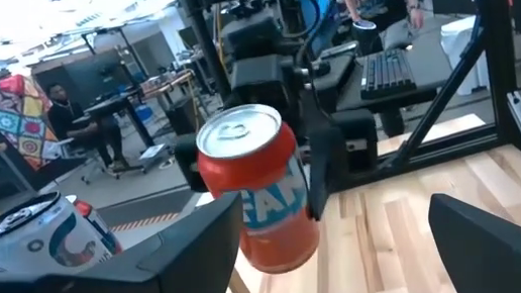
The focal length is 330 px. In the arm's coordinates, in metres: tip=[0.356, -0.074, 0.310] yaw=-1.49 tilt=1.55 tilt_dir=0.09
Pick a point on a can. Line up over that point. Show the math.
Can: pixel (248, 158)
Going straight down, the gripper lands: below the picture
Error right in the picture ≈ -0.046 m
Error up in the picture ≈ 0.076 m
Picture right, in the arm's axes = (cos(yaw), sin(yaw)) = (cos(-1.49), sin(-1.49)) = (0.081, -0.997)
Picture up, in the arm's axes = (-sin(yaw), cos(yaw)) = (0.997, 0.081)
Move = error right × picture right + error up × picture up = -0.046 × (0.081, -0.997) + 0.076 × (0.997, 0.081) = (0.072, 0.052) m
Goal = tip + move = (0.356, -0.074) + (0.072, 0.052) = (0.428, -0.022) m
Length of the move = √(0.072² + 0.052²) = 0.089 m
Already lined up (within 0.02 m)? 0.089 ≥ 0.02, so no
